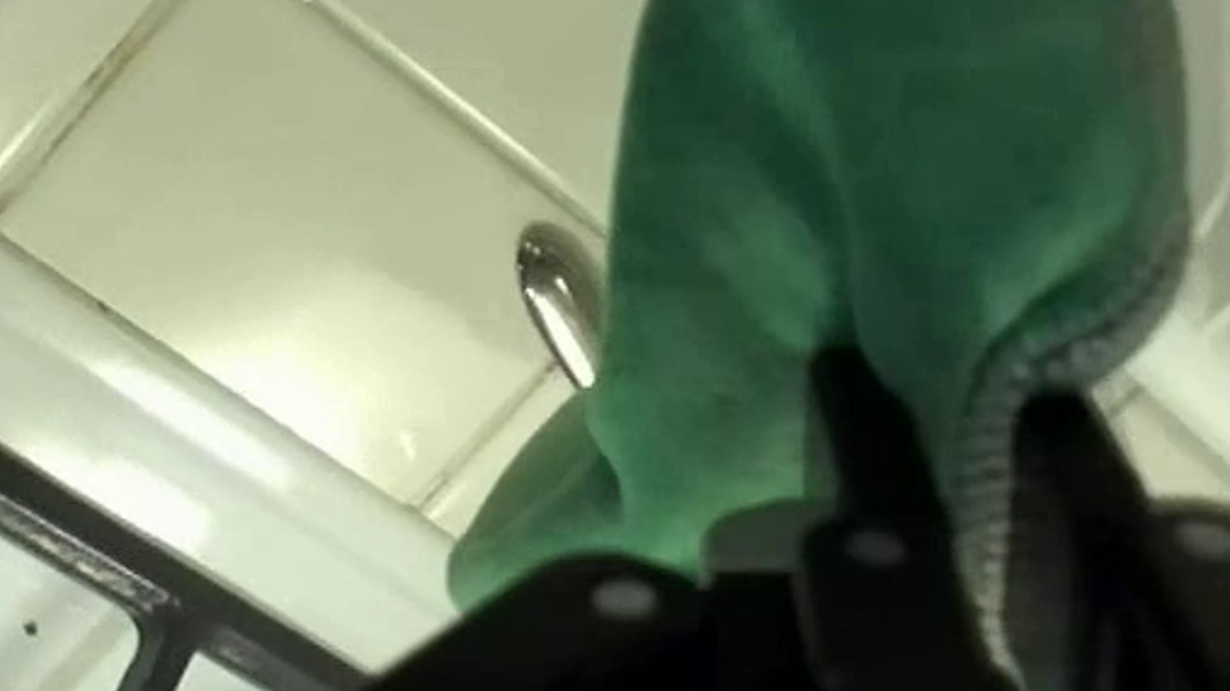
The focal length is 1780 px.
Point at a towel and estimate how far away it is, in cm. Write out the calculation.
Pixel: (901, 25)
Endpoints: (621, 119), (1167, 310)
Apparent size = √((1167 - 621)² + (310 - 119)²) = 578 px
Physical size ≈ 5.0 cm
Depth = focal length · physical size / apparent size = 1780 · 5.0 / 578 = 15.4 cm
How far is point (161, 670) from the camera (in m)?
0.406
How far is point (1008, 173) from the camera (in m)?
0.145
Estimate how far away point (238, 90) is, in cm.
35.8
